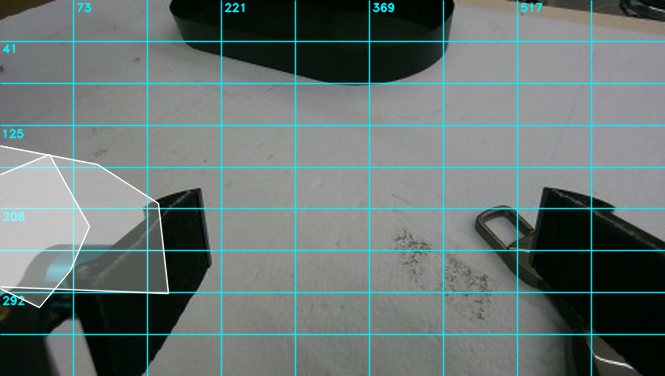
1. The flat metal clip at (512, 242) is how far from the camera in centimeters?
approx. 16 centimetres
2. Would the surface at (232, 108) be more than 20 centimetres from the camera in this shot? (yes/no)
yes
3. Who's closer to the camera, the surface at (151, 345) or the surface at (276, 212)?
the surface at (151, 345)
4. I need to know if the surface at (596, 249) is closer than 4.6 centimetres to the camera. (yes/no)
no
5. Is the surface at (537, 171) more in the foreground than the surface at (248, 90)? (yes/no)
yes
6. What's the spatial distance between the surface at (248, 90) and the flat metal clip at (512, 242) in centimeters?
approx. 22 centimetres
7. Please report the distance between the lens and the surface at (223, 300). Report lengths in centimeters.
approx. 16 centimetres
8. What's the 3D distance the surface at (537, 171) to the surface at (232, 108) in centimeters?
approx. 21 centimetres
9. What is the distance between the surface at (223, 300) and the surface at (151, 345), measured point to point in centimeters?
approx. 9 centimetres
